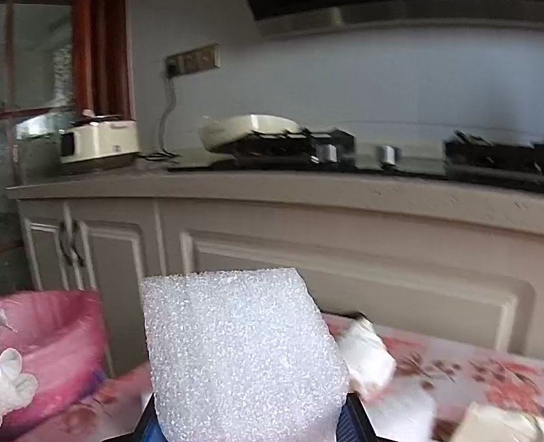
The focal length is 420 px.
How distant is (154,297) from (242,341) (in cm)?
3.8

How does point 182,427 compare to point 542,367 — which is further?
point 542,367

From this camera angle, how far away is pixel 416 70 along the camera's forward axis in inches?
40.84

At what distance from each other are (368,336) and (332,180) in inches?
9.39

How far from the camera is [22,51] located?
137.7cm

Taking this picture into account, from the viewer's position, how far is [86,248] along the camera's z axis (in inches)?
40.87

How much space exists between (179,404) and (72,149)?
1393 millimetres

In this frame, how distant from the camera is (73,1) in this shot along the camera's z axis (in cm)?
149.7

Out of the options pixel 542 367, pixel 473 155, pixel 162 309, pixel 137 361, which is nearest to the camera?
pixel 162 309

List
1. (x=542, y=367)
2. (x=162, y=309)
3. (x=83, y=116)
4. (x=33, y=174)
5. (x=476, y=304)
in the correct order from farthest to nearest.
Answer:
(x=33, y=174), (x=83, y=116), (x=476, y=304), (x=542, y=367), (x=162, y=309)

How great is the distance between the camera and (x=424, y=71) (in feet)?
3.364

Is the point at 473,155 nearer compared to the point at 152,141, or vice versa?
the point at 473,155

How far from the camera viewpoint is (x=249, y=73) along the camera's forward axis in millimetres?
1336

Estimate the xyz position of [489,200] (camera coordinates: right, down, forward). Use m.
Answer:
(0.258, -0.034, 0.458)

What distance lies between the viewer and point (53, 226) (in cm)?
111.7

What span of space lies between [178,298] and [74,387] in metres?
0.374

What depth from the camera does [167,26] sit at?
1489 mm

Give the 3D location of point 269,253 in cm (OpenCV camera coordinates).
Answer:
(-0.4, 5.4, 70.0)

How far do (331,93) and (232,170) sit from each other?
1.883ft

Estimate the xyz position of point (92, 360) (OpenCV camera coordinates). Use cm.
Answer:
(-21.2, 15.8, 44.6)

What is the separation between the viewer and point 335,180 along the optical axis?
0.574 m

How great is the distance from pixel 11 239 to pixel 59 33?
879mm

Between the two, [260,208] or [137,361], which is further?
[137,361]
